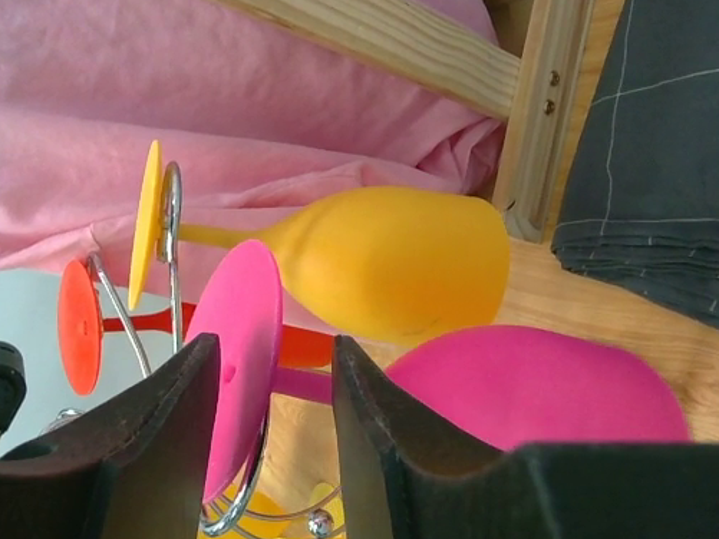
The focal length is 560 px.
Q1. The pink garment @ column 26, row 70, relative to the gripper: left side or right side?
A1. left

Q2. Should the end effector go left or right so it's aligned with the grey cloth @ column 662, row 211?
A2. right

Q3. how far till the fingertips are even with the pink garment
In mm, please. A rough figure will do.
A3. 198 mm

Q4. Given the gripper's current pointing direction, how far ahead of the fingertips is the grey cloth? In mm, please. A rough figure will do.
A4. 187 mm

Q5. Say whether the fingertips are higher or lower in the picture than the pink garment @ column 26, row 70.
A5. lower

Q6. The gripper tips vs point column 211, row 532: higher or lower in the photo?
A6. higher

